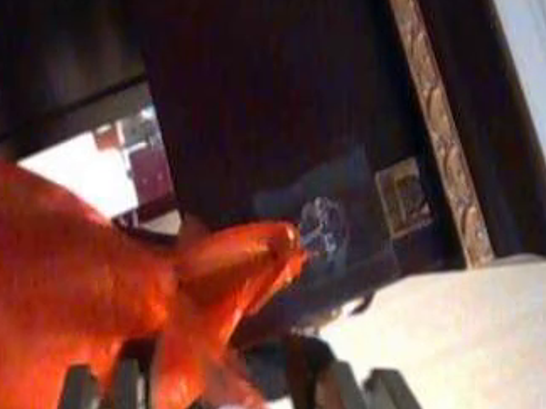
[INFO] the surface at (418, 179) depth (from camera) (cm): 29.8
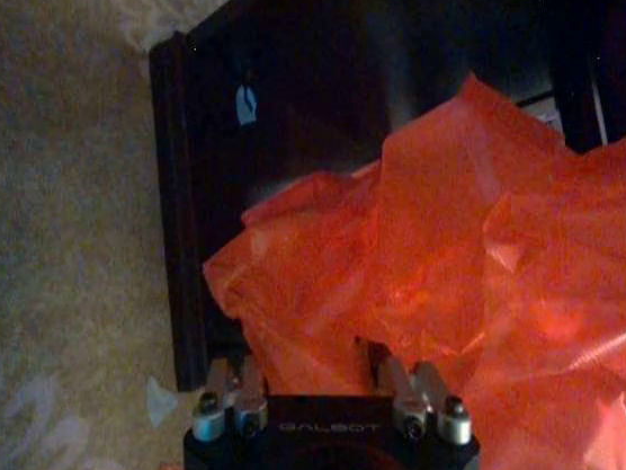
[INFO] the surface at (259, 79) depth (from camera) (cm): 69.5
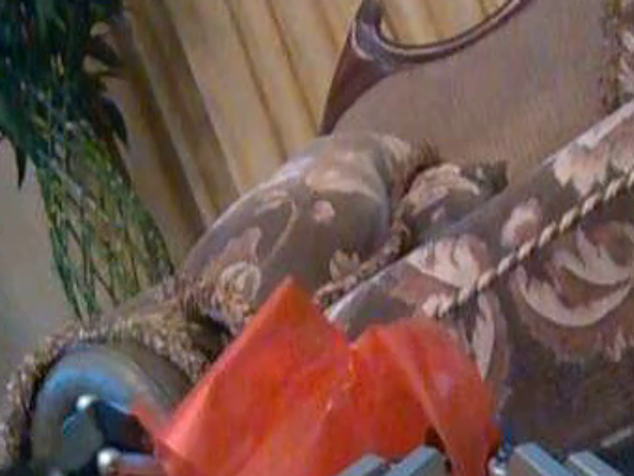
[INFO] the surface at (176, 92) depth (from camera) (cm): 258.1
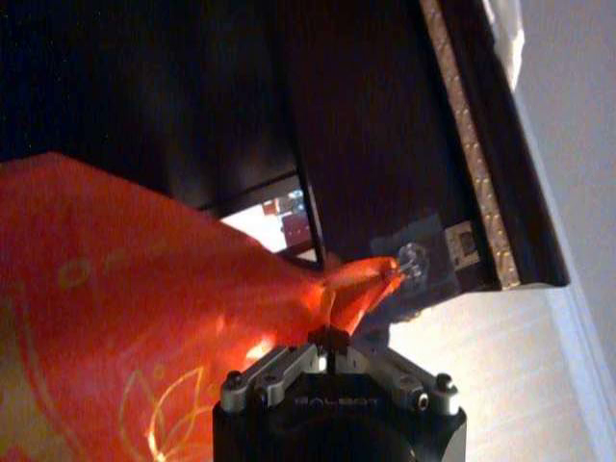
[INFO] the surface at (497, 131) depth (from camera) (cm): 25.8
